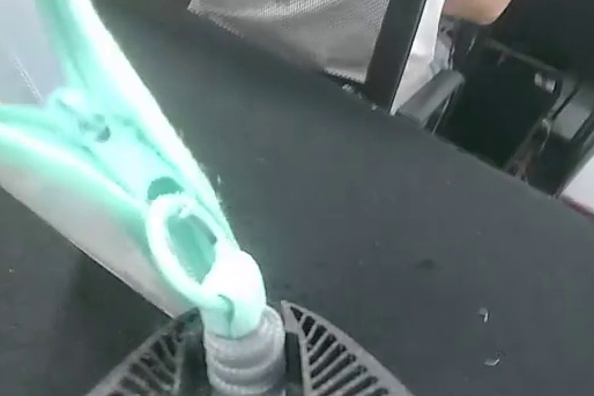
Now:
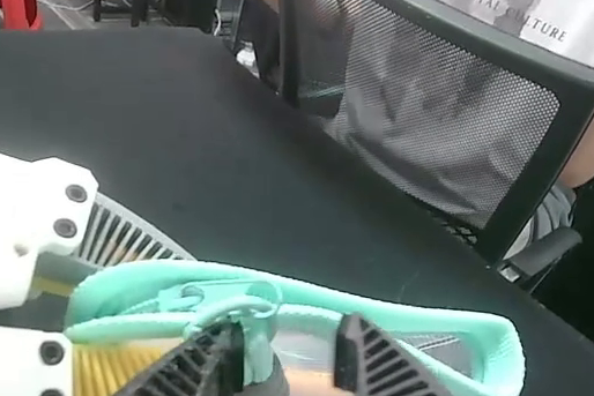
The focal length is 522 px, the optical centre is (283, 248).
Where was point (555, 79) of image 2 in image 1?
out of view
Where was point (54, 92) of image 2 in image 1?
out of view
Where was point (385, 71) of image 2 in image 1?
out of view
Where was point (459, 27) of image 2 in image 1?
out of view
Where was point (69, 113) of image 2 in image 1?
out of view
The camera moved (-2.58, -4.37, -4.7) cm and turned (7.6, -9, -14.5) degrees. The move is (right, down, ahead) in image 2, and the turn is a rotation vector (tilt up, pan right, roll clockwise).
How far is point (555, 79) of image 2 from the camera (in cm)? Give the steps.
Match in image 1: out of view, so can't triangulate
Depth by eye ≈ 51.4 cm
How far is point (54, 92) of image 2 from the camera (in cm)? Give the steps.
Match in image 1: out of view, so can't triangulate
Depth by eye ≈ 51.6 cm
